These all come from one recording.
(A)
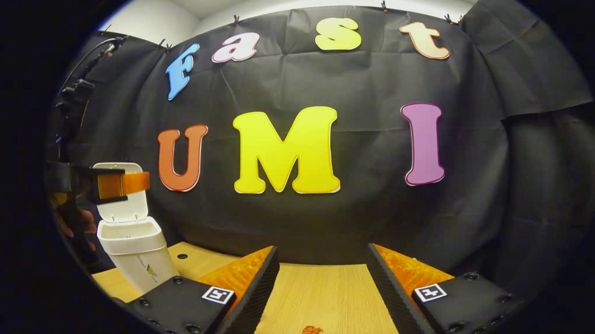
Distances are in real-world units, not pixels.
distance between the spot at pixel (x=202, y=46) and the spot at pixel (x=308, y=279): 132.6 cm
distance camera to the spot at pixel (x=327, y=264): 62.1 cm
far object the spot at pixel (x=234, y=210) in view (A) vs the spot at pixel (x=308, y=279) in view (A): the spot at pixel (x=234, y=210) in view (A)
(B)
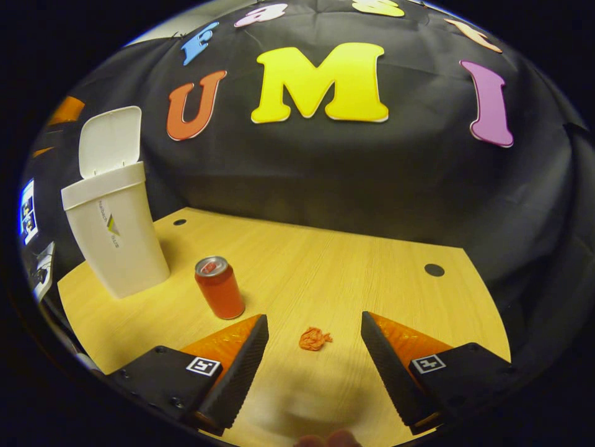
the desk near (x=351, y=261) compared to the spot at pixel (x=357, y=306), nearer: the spot at pixel (x=357, y=306)
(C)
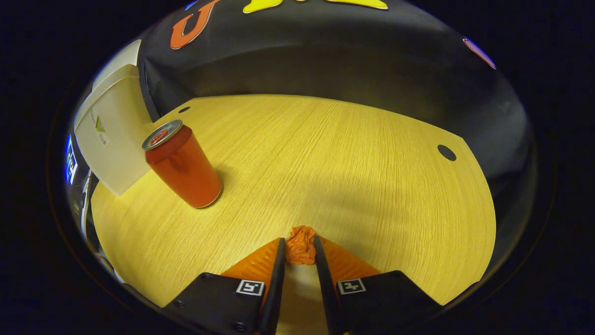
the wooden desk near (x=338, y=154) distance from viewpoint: 22.8 cm
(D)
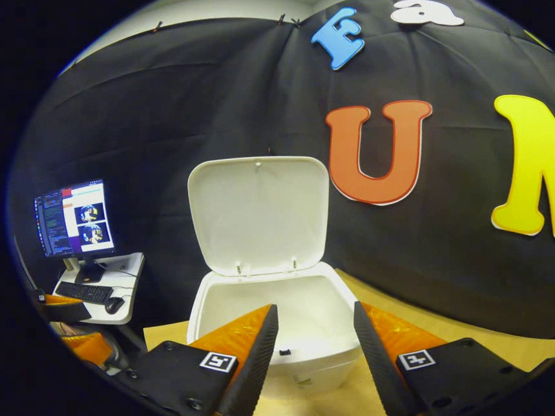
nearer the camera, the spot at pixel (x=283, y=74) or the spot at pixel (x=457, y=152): the spot at pixel (x=457, y=152)
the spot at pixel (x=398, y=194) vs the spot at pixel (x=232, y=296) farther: the spot at pixel (x=398, y=194)
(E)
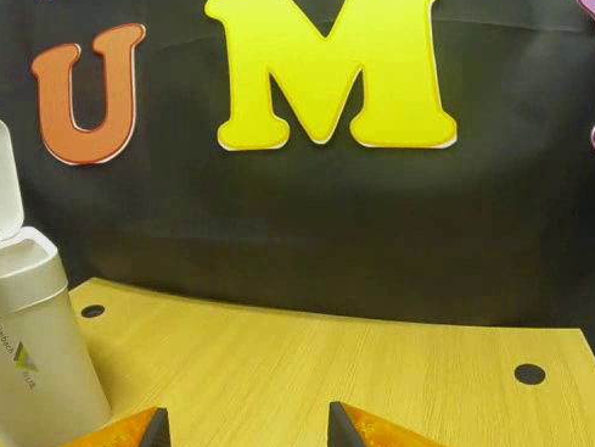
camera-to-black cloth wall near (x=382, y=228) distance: 58.2 cm
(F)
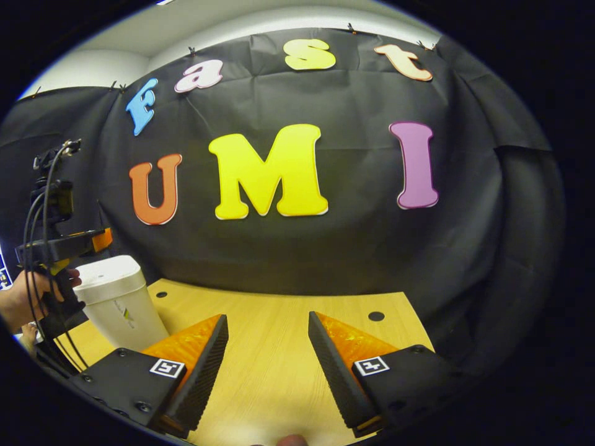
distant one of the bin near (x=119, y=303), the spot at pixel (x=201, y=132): the spot at pixel (x=201, y=132)
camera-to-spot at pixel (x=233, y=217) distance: 61.1 cm
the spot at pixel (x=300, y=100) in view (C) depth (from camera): 38.5 cm
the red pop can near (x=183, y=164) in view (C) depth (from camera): 12.2 cm
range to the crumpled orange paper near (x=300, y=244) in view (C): 12.9 cm
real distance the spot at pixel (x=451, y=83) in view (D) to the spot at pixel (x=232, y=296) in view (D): 64.6 cm
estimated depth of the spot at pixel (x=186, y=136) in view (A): 69.5 cm
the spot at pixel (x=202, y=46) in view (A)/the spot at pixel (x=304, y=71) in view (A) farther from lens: the spot at pixel (x=202, y=46) in view (A)
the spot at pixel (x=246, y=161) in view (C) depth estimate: 22.7 cm
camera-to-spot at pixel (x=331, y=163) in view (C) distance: 21.5 cm
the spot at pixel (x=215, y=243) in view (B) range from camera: 52.4 cm
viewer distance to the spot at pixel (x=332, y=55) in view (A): 60.4 cm
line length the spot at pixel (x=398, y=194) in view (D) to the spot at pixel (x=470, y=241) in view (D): 20.8 cm
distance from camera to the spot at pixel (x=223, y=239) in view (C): 14.2 cm
